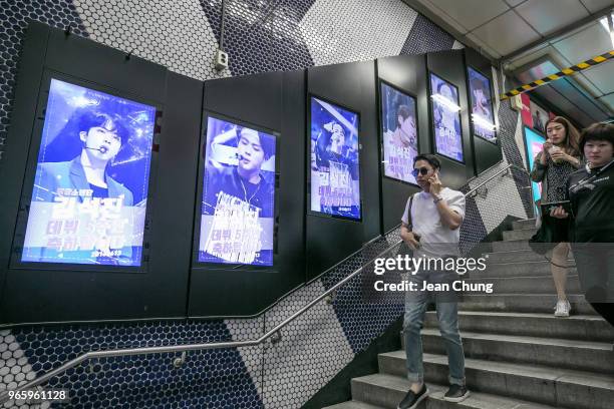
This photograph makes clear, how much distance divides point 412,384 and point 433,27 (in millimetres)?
4752

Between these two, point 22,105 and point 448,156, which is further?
point 448,156

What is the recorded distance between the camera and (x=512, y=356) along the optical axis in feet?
8.30

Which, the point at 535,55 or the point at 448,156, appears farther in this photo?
the point at 535,55

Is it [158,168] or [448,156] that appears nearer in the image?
[158,168]

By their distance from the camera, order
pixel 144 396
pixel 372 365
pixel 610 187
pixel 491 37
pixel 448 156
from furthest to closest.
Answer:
1. pixel 491 37
2. pixel 448 156
3. pixel 372 365
4. pixel 144 396
5. pixel 610 187

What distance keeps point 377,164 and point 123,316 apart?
2.54m

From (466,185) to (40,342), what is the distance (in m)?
4.59

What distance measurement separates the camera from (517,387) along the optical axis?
2.21 m

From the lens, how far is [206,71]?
2.75m

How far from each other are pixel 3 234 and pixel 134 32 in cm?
146

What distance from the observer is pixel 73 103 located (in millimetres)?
2139

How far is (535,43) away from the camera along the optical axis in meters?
5.87

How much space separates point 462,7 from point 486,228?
299cm

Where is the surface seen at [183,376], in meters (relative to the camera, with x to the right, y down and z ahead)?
(-0.74, 1.02, 2.25)

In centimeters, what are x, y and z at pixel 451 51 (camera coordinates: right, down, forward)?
(203, -214, 527)

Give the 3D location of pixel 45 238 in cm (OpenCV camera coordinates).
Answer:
(-136, 18, 197)

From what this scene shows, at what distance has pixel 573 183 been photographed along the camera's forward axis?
2.04 meters

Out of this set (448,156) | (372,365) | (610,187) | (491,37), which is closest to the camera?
(610,187)

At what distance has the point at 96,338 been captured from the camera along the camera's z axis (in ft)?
6.70

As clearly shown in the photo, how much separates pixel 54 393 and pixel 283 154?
2040 millimetres

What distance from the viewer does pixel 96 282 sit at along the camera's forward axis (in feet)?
6.75

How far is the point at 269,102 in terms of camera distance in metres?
2.98
